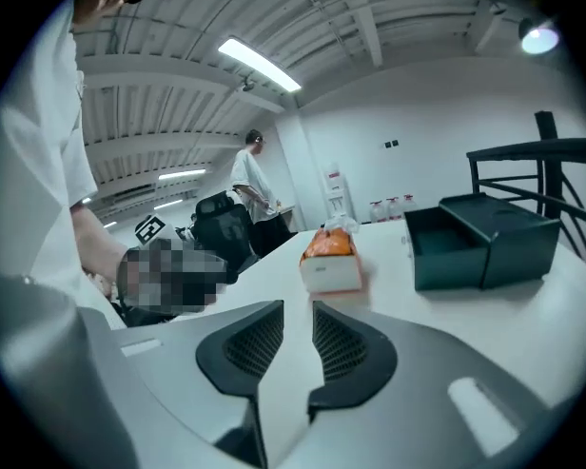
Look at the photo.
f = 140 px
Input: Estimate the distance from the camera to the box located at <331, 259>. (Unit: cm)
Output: Approximately 20.1 cm.
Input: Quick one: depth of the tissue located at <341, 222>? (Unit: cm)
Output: Approximately 26.7 cm.
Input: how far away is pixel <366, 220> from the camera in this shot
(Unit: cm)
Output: Approximately 237.9 cm.
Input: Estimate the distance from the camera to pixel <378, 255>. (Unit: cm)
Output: Approximately 27.9 cm.
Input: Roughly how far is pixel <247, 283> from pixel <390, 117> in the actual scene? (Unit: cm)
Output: Approximately 282.1 cm.
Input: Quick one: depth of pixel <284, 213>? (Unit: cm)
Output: Approximately 329.3 cm.
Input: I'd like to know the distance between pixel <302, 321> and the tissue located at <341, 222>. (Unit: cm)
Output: Approximately 18.6 cm.
